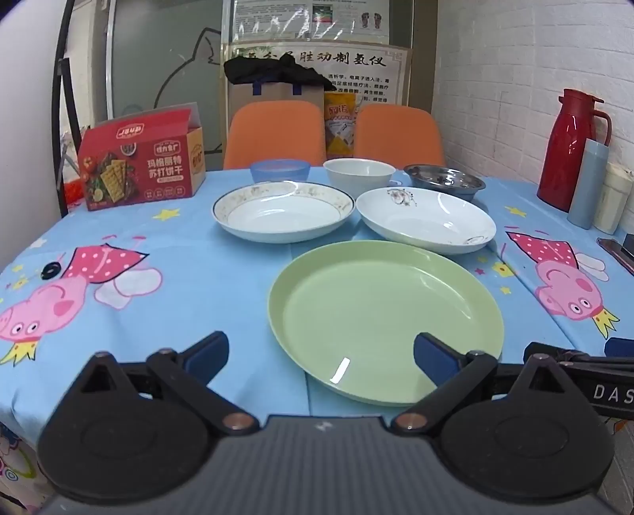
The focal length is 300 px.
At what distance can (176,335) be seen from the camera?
194mm

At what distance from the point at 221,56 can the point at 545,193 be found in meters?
1.46

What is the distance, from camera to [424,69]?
1.23m

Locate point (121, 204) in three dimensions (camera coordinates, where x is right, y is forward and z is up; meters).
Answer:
(-0.363, 0.422, 0.104)

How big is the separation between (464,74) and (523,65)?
38.5 cm

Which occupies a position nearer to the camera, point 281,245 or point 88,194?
point 281,245

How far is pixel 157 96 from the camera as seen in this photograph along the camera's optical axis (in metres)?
1.20

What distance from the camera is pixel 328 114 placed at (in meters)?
1.26

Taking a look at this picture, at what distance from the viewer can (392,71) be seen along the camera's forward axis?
4.045ft

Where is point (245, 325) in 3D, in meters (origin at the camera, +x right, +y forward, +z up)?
(-0.061, 0.210, -0.046)

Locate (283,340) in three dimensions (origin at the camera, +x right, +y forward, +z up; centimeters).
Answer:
(-2.9, 18.8, -5.0)

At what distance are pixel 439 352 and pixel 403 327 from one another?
102 mm

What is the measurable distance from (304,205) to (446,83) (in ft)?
4.00

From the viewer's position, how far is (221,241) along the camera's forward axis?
320mm

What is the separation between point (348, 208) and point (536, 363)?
0.967 feet

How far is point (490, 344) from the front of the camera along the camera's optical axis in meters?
0.18

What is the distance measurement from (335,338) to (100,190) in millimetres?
488

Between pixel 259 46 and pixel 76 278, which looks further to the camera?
pixel 259 46

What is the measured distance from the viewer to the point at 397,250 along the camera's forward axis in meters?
0.28

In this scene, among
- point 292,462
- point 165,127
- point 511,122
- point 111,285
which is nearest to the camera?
point 292,462

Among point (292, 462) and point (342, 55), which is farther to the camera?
point (342, 55)

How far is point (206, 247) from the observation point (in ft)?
1.01

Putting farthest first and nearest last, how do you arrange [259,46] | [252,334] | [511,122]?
[259,46] → [511,122] → [252,334]
